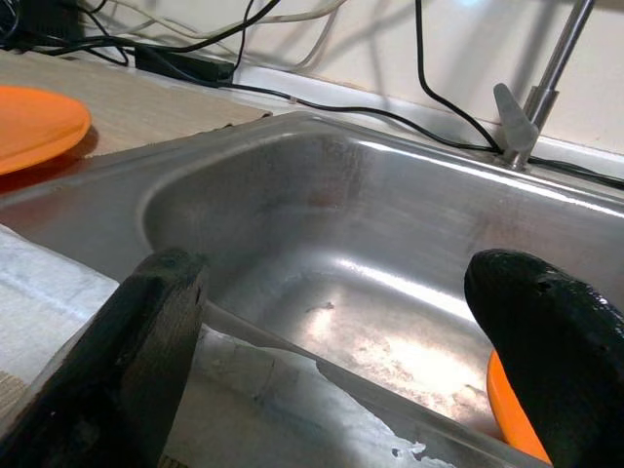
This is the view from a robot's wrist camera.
Prompt: The point at 567,192 — depth? In metres, please. Round it.
Response: Around 0.40 m.

Prompt: The point at 417,224 — depth? In metres, please. Round it.
Response: Around 0.46 m.

Prompt: The point at 262,167 — depth? In metres, please. Round it.
Response: Around 0.36 m.

Prompt: The point at 133,171 — depth? In metres, please. Round it.
Response: Around 0.23 m.

Prompt: The point at 334,341 — depth? In metres, please. Round it.
Response: Around 0.40 m.

Prompt: The point at 217,174 — depth? In metres, please. Round it.
Response: Around 0.30 m.

Prompt: Quick one: depth of the point at 481,54? In metres, please. Round it.
Response: Around 0.47 m.

